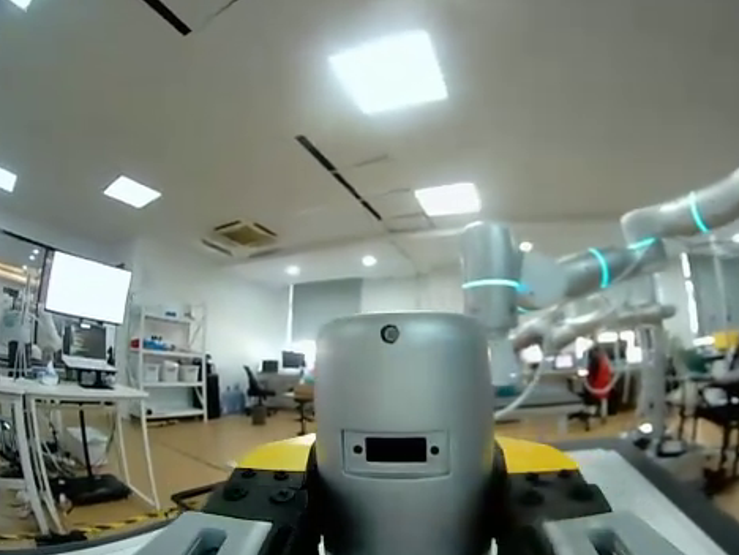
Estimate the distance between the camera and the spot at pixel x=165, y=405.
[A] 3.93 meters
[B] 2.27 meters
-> [A] 3.93 meters
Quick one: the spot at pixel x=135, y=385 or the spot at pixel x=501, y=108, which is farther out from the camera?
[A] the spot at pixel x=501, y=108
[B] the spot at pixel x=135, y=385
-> [B] the spot at pixel x=135, y=385
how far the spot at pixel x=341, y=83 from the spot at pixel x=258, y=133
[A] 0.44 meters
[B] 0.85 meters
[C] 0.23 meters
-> [B] 0.85 meters
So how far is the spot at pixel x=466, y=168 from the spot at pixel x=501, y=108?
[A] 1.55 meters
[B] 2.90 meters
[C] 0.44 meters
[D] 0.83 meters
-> [D] 0.83 meters
